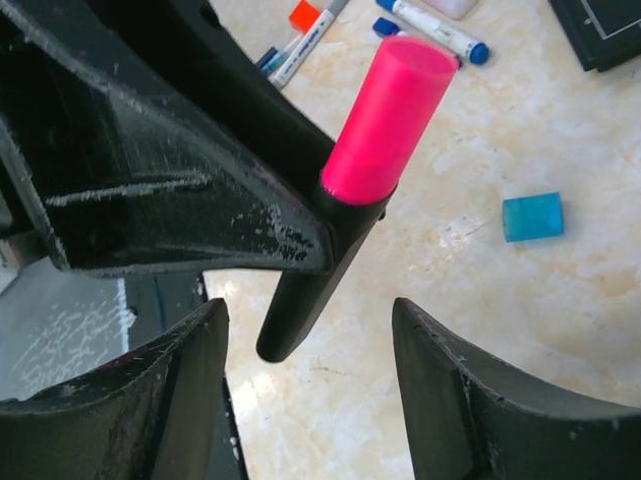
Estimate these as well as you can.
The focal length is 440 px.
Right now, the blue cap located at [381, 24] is 32.3 cm from the gripper tips.
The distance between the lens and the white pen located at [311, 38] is 45.0 cm.
